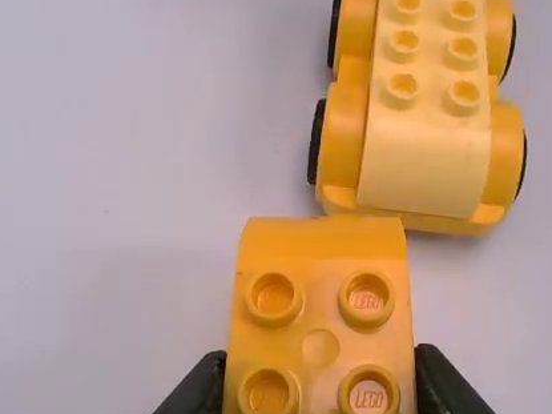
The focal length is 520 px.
**Question:** From the camera's point of view, which is nearer: the yellow block @ (321, 357) or the spot at pixel (391, 64)?
A: the spot at pixel (391, 64)
B: the yellow block @ (321, 357)
**Answer:** B

**Question:** Under 10 cm from the camera, the spot at pixel (546, 151)?
A: Yes
B: No
**Answer:** B

**Question:** Am I right that the spot at pixel (338, 348) is closer to the camera than the spot at pixel (470, 308), or not?
A: No
B: Yes
**Answer:** B

**Question:** Is it the case that the spot at pixel (13, 8) lies farther from the camera than the spot at pixel (391, 169)?
A: No
B: Yes
**Answer:** B

**Question:** what is distance between the yellow block @ (321, 357) and the spot at pixel (470, 308)
A: 14 cm
B: 8 cm
**Answer:** B

**Question:** How far off is the spot at pixel (310, 80) from whoever took this picture?
A: 19 cm
B: 55 cm
C: 32 cm
**Answer:** A

